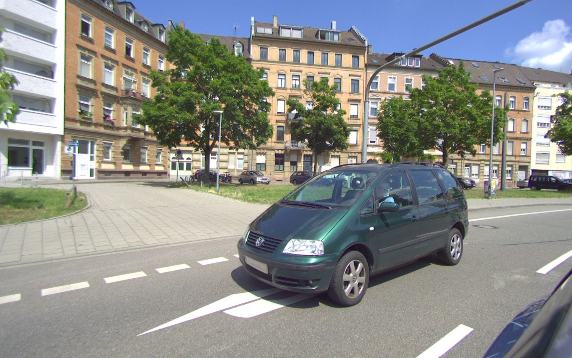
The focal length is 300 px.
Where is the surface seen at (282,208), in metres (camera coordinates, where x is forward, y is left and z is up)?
(4.41, 0.00, -0.47)

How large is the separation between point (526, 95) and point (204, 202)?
52.9 m

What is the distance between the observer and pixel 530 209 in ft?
50.8

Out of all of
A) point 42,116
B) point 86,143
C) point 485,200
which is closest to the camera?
point 485,200

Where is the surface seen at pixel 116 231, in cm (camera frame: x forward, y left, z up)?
(710, 398, -129)

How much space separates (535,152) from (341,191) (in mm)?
54327

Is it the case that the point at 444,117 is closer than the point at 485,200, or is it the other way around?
the point at 485,200

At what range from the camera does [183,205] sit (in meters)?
11.6

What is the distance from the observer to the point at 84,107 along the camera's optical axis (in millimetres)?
27710

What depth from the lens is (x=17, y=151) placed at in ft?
90.9

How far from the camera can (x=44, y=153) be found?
84.0ft

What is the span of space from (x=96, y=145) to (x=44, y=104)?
5.07 m

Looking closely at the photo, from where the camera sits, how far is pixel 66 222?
25.7 feet

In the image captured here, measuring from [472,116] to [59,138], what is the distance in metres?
34.3

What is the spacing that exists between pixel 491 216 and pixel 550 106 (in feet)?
157

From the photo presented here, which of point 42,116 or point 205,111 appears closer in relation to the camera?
point 205,111

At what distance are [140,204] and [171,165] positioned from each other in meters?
28.3

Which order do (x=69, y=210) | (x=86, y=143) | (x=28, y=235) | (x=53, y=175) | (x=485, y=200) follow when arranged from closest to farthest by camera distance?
(x=28, y=235) < (x=69, y=210) < (x=485, y=200) < (x=53, y=175) < (x=86, y=143)

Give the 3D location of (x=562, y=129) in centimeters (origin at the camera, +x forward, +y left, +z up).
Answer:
(2671, -2535, 402)

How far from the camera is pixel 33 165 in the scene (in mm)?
28737

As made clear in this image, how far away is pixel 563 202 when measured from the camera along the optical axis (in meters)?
19.5

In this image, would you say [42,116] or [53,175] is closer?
[42,116]

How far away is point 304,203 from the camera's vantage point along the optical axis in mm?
4369
